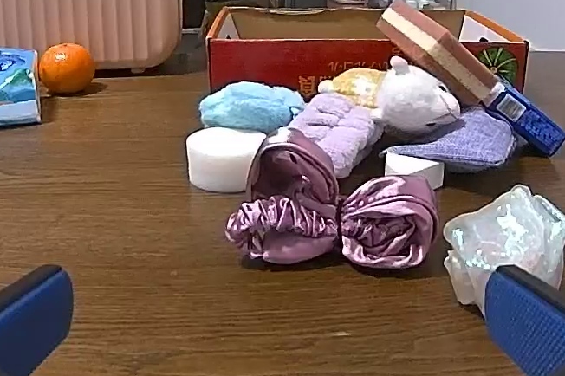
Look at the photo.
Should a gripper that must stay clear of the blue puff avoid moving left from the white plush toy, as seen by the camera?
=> Yes
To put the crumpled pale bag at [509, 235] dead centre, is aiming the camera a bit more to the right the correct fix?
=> Yes
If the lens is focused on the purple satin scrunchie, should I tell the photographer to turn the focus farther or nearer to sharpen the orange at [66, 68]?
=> Farther
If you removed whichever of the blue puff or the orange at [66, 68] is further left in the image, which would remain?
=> The blue puff
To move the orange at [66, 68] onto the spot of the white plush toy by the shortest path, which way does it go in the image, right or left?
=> Right
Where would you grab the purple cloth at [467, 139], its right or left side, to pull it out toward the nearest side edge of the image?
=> Right
